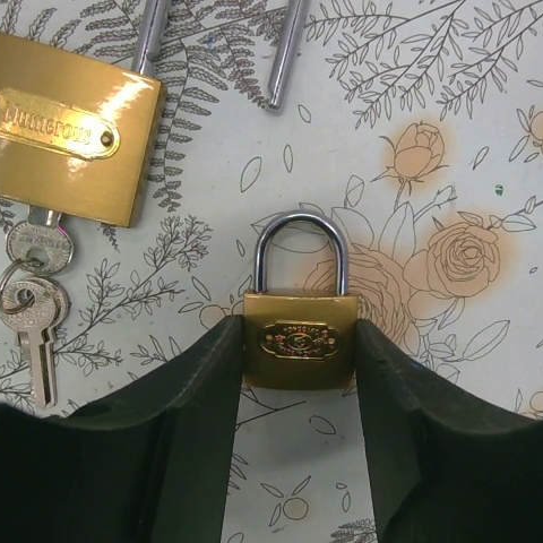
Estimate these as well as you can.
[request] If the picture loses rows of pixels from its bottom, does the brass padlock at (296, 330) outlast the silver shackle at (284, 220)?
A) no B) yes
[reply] A) no
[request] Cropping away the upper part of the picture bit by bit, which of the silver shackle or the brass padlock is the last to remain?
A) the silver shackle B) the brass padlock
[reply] B) the brass padlock
